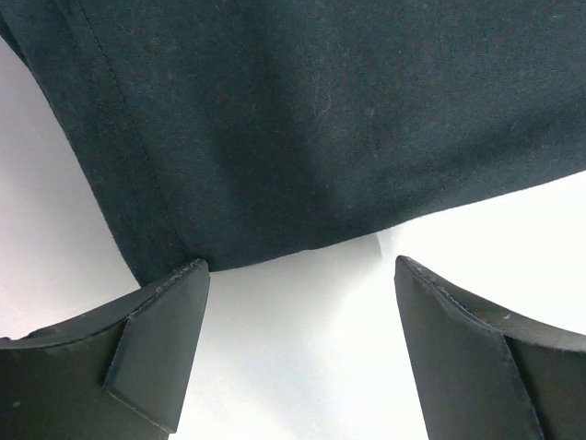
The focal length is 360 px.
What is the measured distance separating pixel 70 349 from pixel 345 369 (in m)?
0.152

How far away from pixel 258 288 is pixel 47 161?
94 mm

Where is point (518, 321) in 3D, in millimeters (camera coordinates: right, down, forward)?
(52, 23, 81)

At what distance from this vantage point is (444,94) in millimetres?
122

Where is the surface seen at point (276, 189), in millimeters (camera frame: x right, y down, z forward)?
(-6, -11, 133)

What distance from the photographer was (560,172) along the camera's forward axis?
0.464 feet

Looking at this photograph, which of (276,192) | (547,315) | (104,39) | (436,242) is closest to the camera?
(104,39)

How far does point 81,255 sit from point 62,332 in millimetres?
82

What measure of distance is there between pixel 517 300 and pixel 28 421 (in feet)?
0.648

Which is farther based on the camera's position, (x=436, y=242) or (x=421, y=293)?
(x=436, y=242)

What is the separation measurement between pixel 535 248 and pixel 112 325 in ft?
0.580

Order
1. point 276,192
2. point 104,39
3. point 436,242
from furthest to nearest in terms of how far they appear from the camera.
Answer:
point 436,242
point 276,192
point 104,39

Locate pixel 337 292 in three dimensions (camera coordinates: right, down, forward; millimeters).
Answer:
(21, 34, 166)

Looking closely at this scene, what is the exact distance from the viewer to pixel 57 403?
62 millimetres

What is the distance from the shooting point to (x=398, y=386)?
198 mm

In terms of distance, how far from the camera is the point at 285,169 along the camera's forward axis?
13.0cm

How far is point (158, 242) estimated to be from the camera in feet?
0.444

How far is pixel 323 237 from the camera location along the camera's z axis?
0.465 feet

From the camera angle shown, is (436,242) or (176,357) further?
(436,242)

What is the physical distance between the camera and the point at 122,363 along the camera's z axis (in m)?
0.080

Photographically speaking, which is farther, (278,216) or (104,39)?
(278,216)

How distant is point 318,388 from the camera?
0.192 meters
